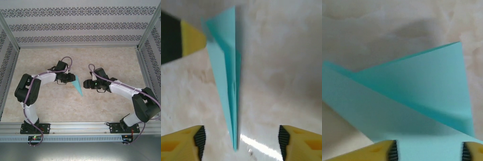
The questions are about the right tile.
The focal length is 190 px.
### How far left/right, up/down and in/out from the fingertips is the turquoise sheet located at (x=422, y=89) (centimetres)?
left 0.5cm, up 2.0cm, forward 2.7cm

